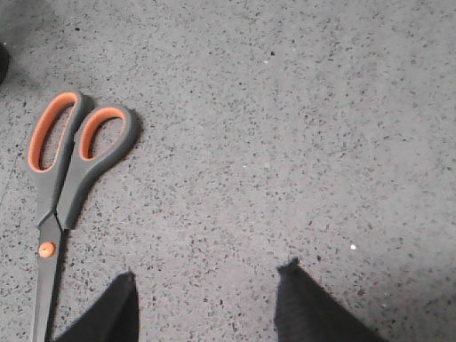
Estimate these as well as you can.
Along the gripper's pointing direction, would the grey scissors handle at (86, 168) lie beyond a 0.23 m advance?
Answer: No.
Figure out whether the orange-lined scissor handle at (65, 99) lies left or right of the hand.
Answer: My answer: left.
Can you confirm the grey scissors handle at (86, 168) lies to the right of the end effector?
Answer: No.
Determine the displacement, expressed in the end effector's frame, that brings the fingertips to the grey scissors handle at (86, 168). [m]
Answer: Move the gripper 0.080 m left, 0.022 m down and 0.178 m forward.
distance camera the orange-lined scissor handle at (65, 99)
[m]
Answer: I'd say 0.323 m.
